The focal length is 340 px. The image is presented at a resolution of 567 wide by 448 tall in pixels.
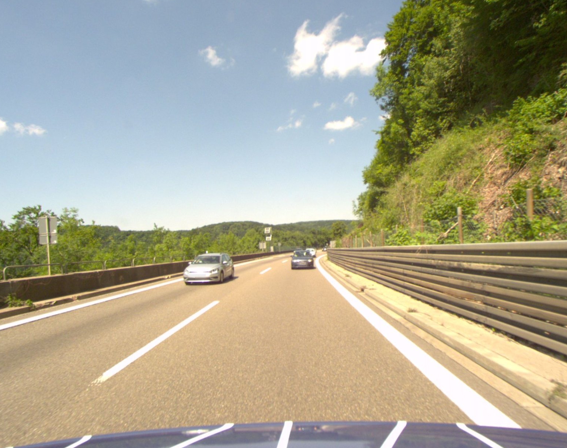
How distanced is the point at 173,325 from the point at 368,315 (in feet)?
15.2

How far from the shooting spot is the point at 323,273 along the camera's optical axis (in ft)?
71.0

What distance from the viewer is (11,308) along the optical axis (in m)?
8.97

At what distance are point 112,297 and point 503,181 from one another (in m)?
14.7

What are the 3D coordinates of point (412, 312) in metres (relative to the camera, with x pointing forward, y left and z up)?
(7.62, -3.00, -2.08)

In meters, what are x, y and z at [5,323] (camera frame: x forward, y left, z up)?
(8.28, 6.93, -2.51)

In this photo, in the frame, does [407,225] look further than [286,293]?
Yes

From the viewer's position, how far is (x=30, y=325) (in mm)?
8063

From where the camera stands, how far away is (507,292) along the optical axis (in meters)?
4.49

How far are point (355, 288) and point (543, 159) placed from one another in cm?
691

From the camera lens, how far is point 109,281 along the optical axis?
558 inches

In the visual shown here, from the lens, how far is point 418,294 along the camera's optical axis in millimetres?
7858

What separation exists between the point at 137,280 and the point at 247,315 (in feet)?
34.1

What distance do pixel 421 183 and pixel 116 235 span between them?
2317cm

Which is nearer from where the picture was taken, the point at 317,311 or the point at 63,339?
the point at 63,339

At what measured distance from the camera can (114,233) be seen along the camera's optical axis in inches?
1080

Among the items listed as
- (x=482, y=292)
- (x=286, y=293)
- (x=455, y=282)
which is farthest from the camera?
(x=286, y=293)

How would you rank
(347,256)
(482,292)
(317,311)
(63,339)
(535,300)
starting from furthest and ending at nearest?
(347,256), (317,311), (63,339), (482,292), (535,300)

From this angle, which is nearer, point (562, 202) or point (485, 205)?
point (562, 202)

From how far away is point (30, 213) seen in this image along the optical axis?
941 inches

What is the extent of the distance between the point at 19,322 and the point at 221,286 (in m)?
8.06

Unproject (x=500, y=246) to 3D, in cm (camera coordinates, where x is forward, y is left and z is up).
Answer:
(656, -430, -46)

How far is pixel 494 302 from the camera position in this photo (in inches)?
188
